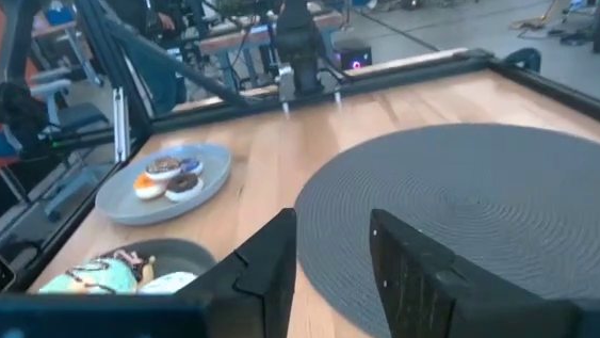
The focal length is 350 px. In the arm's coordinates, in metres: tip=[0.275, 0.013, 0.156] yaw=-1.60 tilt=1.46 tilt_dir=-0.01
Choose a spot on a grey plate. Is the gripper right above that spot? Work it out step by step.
Grey plate: at (131, 211)
Spot straight below the gripper: below the image
Gap right in the image ≈ -0.273 m
Gap up in the image ≈ 0.302 m
Image right, in the arm's axes = (cos(yaw), sin(yaw)) = (cos(-1.60), sin(-1.60)) = (-0.029, -1.000)
Image up, in the arm's axes = (-sin(yaw), cos(yaw)) = (1.000, -0.029)
Move = gap right · image right + gap up · image up = -0.273 · (-0.029, -1.000) + 0.302 · (1.000, -0.029) = (0.310, 0.264) m
Goal = tip + move = (0.275, 0.013) + (0.310, 0.264) = (0.585, 0.277) m
Distance to move = √(0.310² + 0.264²) = 0.407 m
Lined up (within 0.02 m)? 0.407 ≥ 0.02, so no
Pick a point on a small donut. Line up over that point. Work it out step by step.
Small donut: at (148, 189)
Spot straight below the gripper: below the image
Gap right in the image ≈ -0.251 m
Gap up in the image ≈ 0.323 m
Image right, in the arm's axes = (cos(yaw), sin(yaw)) = (cos(-1.60), sin(-1.60)) = (-0.029, -1.000)
Image up, in the arm's axes = (-sin(yaw), cos(yaw)) = (1.000, -0.029)
Move = gap right · image right + gap up · image up = -0.251 · (-0.029, -1.000) + 0.323 · (1.000, -0.029) = (0.330, 0.242) m
Goal = tip + move = (0.275, 0.013) + (0.330, 0.242) = (0.605, 0.255) m
Distance to move = √(0.330² + 0.242²) = 0.409 m
Lined up to begin with (within 0.02 m)? 0.409 ≥ 0.02, so no
